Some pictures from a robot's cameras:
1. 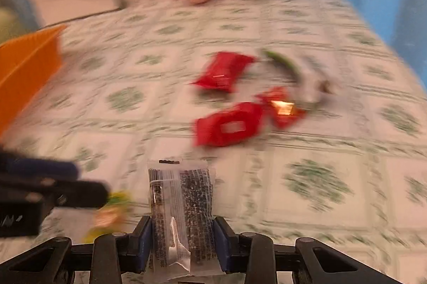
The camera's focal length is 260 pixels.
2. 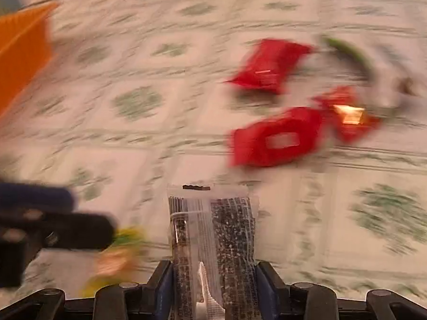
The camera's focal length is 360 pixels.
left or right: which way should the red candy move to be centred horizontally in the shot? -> Left
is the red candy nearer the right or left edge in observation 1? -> Right
